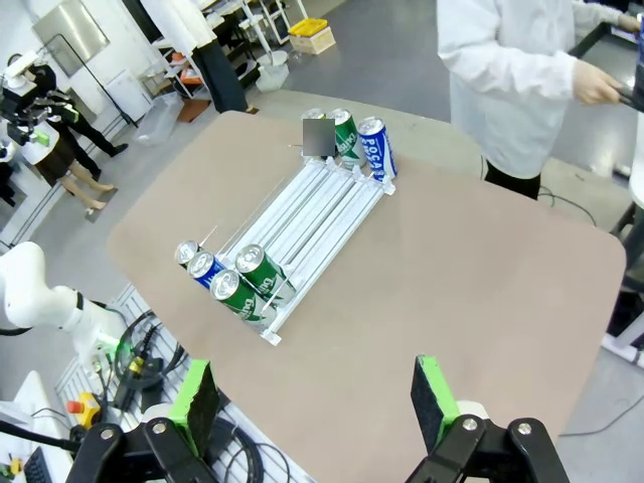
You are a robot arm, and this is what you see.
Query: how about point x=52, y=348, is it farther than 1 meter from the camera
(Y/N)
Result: Y
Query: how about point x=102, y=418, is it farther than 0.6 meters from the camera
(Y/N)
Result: Y
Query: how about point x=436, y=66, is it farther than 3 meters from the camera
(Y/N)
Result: N
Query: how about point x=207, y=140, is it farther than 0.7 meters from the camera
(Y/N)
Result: Y
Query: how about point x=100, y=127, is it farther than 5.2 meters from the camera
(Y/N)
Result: N
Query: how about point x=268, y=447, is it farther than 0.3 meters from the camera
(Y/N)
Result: Y
